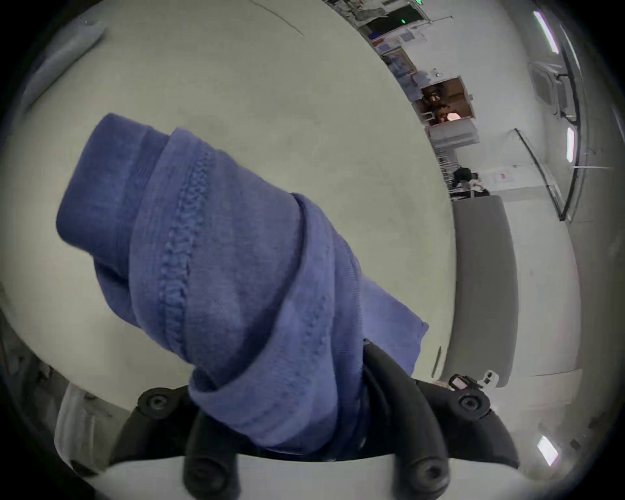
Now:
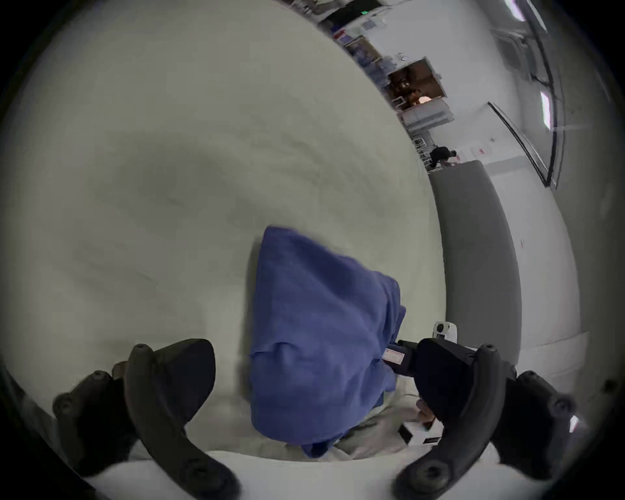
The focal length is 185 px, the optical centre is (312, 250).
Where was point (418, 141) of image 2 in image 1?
[442, 159]
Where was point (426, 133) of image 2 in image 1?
[451, 152]
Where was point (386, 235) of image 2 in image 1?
[419, 272]
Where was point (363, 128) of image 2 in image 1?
[412, 178]
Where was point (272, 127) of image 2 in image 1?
[371, 201]
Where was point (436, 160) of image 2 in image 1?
[457, 180]
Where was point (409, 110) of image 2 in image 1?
[437, 126]
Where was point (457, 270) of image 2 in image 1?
[465, 295]
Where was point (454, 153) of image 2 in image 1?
[476, 176]
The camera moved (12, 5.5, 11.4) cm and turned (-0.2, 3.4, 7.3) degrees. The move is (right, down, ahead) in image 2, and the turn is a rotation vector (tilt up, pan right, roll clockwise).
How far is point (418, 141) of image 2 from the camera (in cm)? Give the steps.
Match in image 1: (442, 159)
Lens distortion: too large to triangulate
Depth ~ 491.9 cm
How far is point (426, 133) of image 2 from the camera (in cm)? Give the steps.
Match in image 1: (451, 152)
Lens distortion: too large to triangulate
Depth ~ 489.6 cm
